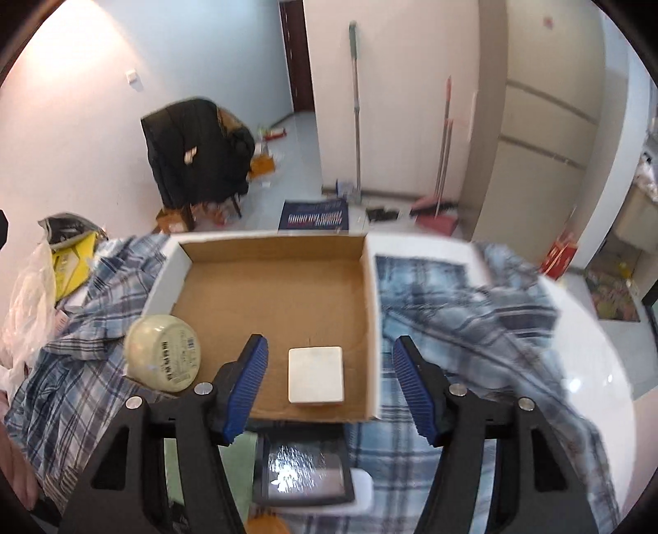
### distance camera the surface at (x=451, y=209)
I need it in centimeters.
approximately 147.8 cm

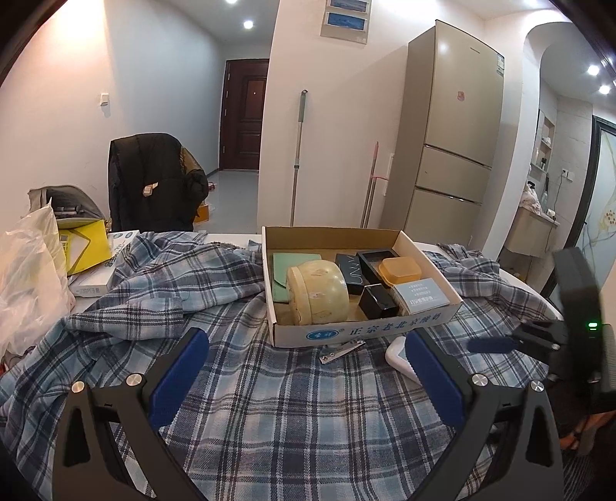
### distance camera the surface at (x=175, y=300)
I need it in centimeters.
approximately 22.3 cm

